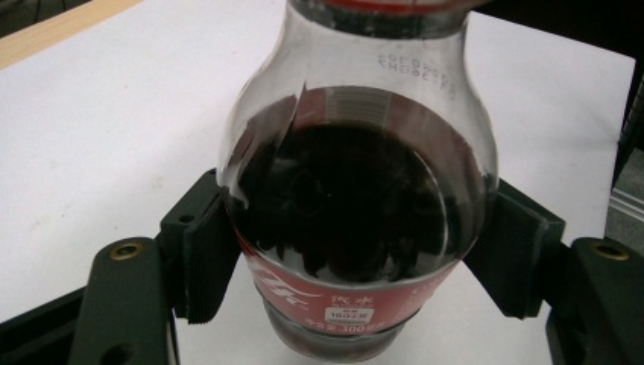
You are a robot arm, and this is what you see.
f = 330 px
the surface at 306,298 depth (from camera)	8.0 centimetres
the surface at 138,98 / the surface at 351,161 distance	27.8 centimetres
the surface at 347,306 depth from viewpoint	7.9 centimetres
the surface at 108,113 / the surface at 347,306 distance	27.5 centimetres
the surface at 239,174-to-surface at 138,98 depth gap	20.4 centimetres
closer to viewer the surface at 351,161 vs the surface at 108,113	The surface at 351,161
estimated depth of the surface at 164,174	23.5 centimetres
